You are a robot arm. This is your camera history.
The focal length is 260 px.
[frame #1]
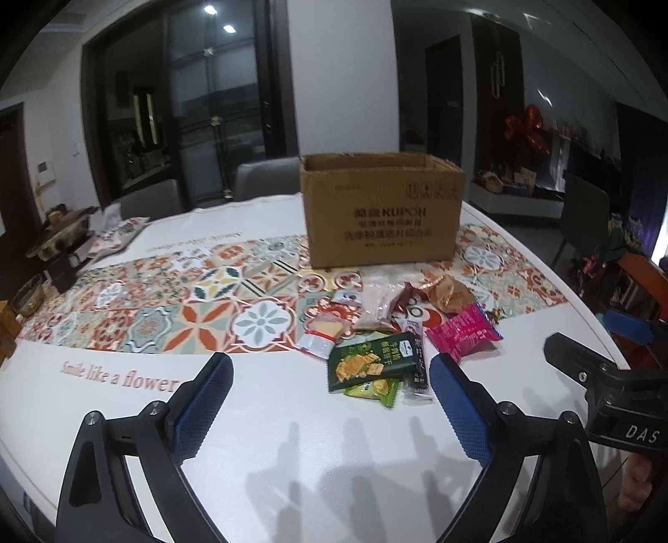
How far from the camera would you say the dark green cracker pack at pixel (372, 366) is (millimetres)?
The dark green cracker pack at pixel (372, 366) appears at a camera distance of 221 millimeters.
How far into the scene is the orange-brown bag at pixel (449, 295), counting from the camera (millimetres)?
The orange-brown bag at pixel (449, 295) lies at roughly 269 millimeters from the camera.
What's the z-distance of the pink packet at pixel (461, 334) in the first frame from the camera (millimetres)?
Seen from the camera, the pink packet at pixel (461, 334) in the first frame lies at a depth of 230 millimeters.
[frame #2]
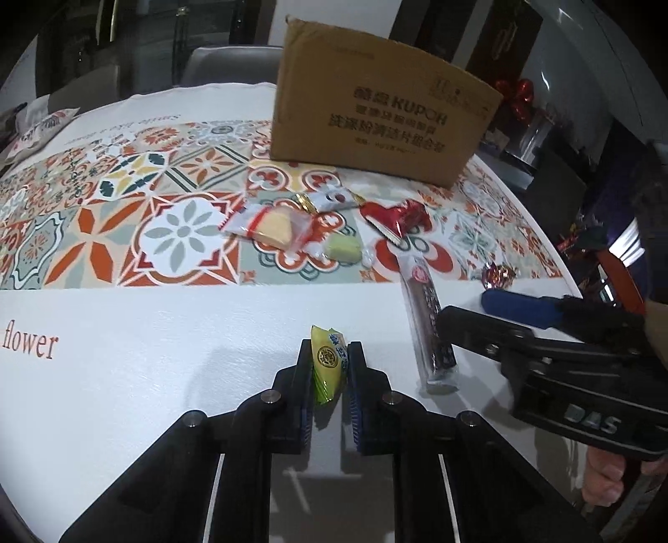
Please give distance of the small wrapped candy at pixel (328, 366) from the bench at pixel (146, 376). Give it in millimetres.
The distance from the small wrapped candy at pixel (328, 366) to the bench at pixel (146, 376) is 98 millimeters.
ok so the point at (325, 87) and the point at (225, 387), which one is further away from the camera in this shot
Ranking the point at (325, 87) and the point at (225, 387) by depth, the farther comes out as the point at (325, 87).
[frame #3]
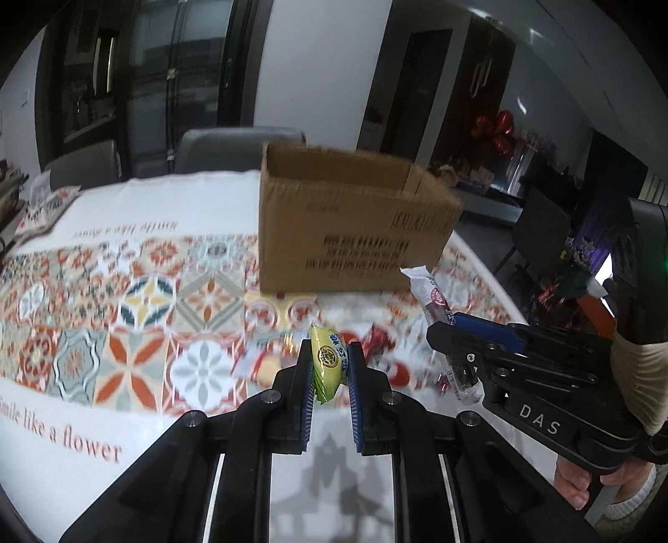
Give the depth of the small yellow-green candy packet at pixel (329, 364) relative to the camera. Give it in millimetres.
The estimated depth of the small yellow-green candy packet at pixel (329, 364) from the camera is 104 millimeters.
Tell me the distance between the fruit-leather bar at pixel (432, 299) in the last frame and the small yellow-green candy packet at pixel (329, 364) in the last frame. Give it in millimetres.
In the real scene, the fruit-leather bar at pixel (432, 299) in the last frame and the small yellow-green candy packet at pixel (329, 364) in the last frame are separated by 94 millimeters, point to point.
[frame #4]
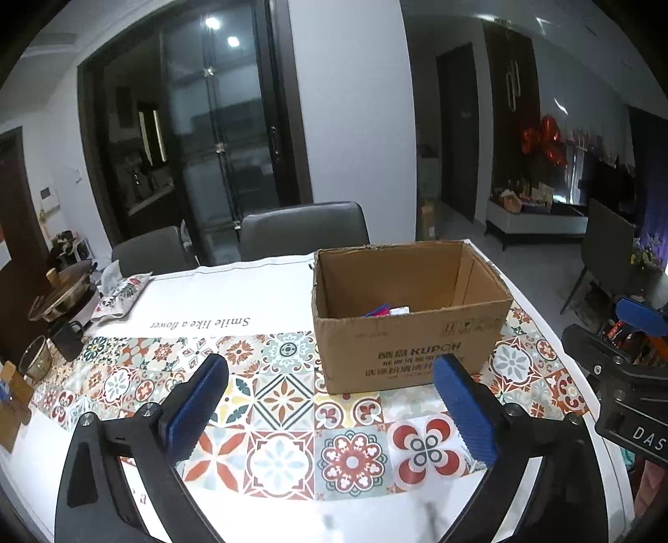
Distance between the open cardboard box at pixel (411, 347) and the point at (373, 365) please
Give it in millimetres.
From the open cardboard box at pixel (411, 347) to the point at (373, 365) it is 51 millimeters.
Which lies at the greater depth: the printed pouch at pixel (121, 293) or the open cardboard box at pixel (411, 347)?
Looking at the printed pouch at pixel (121, 293) and the open cardboard box at pixel (411, 347), the one further back is the printed pouch.
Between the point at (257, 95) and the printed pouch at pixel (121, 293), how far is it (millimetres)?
The vector from the printed pouch at pixel (121, 293) to the point at (257, 95) has a length of 1204 millimeters.
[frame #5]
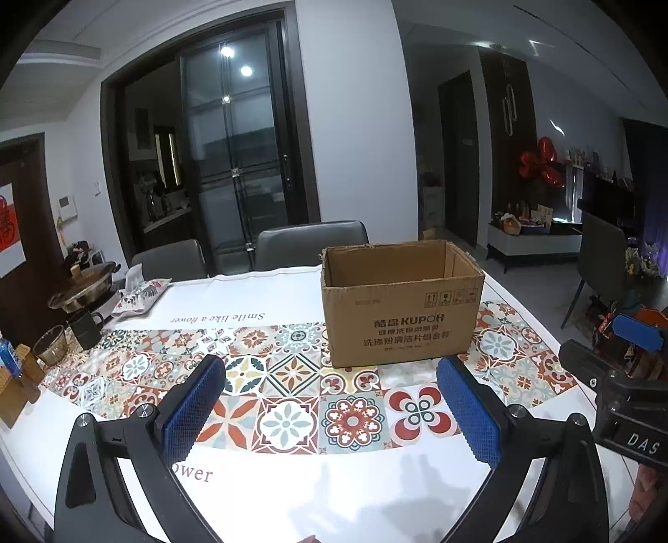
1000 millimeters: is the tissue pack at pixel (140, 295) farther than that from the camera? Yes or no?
No.
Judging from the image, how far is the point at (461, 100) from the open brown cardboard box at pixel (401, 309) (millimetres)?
Measured point to point, the point at (461, 100) and the open brown cardboard box at pixel (401, 309) are 3154 millimeters apart.
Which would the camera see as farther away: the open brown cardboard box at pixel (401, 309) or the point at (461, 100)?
Between the point at (461, 100) and the open brown cardboard box at pixel (401, 309), the one that lies farther from the camera is the point at (461, 100).
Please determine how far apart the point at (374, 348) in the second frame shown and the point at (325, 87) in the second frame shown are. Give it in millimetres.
The estimated distance from the point at (325, 87) in the second frame shown to the point at (374, 348) in the second frame shown is 212 millimeters.
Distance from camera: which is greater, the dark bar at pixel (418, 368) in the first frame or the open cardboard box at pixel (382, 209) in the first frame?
Of the dark bar at pixel (418, 368) in the first frame and the open cardboard box at pixel (382, 209) in the first frame, the more remote from the camera is the open cardboard box.
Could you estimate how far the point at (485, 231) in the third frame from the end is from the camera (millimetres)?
The distance between the camera and the point at (485, 231) in the third frame from the end comes out to 2448 millimeters.
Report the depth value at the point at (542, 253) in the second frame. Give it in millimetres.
The distance between the lens and the point at (542, 253) in the second frame is 283 millimeters.
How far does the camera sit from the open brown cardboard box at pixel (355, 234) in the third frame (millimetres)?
The open brown cardboard box at pixel (355, 234) in the third frame has a depth from the camera of 266 millimeters.
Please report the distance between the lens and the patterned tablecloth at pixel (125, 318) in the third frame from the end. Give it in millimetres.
Along the camera's viewing axis, the patterned tablecloth at pixel (125, 318) in the third frame from the end is 240 millimeters out.
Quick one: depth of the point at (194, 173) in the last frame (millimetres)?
The camera is separated from the point at (194, 173) in the last frame by 1403 millimeters.
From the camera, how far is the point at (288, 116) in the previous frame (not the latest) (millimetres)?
The picture puts the point at (288, 116) in the previous frame (not the latest) at a depth of 1088 millimeters.
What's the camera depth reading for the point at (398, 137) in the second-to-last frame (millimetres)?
From the lens, the point at (398, 137) in the second-to-last frame is about 1167 millimeters away.
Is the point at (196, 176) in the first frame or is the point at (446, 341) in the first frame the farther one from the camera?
Comparing the point at (446, 341) in the first frame and the point at (196, 176) in the first frame, the more distant object is the point at (196, 176) in the first frame.
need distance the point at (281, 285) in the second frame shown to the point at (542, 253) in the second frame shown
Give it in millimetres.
The point at (281, 285) in the second frame shown and the point at (542, 253) in the second frame shown sit about 368 millimeters from each other.
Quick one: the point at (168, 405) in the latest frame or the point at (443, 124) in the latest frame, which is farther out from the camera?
Between the point at (168, 405) in the latest frame and the point at (443, 124) in the latest frame, the one that lies farther from the camera is the point at (443, 124) in the latest frame.
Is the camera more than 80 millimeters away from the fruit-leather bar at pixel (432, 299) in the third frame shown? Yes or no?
Yes.
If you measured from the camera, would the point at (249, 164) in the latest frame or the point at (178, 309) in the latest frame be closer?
Looking at the point at (249, 164) in the latest frame and the point at (178, 309) in the latest frame, what sits nearer the lens is the point at (178, 309) in the latest frame.
